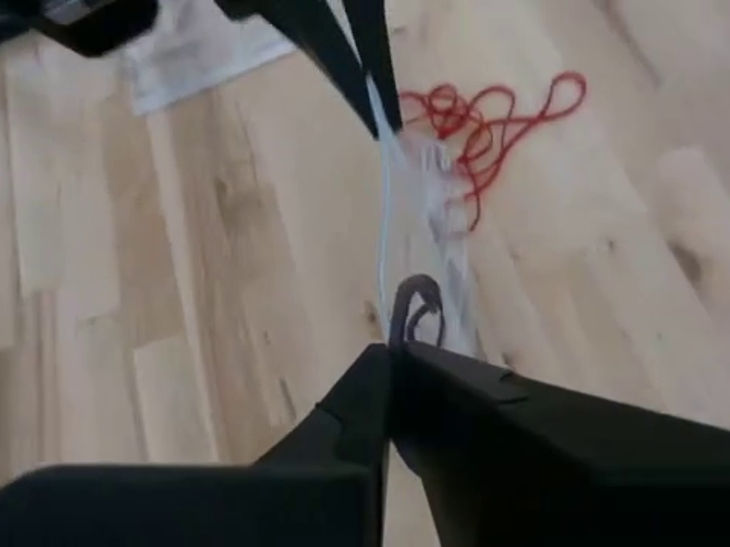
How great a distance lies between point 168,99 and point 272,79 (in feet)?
0.302

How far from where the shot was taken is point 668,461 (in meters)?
0.044

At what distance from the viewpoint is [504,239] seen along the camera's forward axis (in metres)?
0.318

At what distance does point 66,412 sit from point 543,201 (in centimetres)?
35.7

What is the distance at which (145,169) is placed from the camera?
386mm

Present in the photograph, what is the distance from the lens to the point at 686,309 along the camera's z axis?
28.6cm

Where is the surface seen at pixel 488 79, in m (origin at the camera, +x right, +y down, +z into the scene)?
(0.088, -0.137, 0.352)

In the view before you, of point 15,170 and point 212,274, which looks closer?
point 212,274

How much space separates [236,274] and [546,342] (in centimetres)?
20.9

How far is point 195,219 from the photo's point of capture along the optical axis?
1.195 ft

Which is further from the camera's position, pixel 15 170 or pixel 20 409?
pixel 15 170

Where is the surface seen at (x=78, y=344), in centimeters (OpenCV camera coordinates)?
(-21.1, 5.2, 35.3)

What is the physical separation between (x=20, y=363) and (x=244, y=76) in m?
0.280

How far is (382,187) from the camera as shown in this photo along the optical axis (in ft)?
1.123

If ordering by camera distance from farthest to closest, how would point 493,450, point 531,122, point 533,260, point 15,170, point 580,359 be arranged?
point 15,170
point 531,122
point 533,260
point 580,359
point 493,450

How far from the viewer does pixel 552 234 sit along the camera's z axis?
0.313 m

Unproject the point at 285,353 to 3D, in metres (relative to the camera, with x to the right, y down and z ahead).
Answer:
(-0.053, 0.052, 0.322)

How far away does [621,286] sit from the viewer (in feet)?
0.972

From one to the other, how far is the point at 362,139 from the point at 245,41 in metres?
0.143

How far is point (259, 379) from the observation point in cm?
32.0

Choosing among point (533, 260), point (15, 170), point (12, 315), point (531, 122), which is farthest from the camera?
point (15, 170)

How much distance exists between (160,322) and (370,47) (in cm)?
27.1

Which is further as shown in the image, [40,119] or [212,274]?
[40,119]
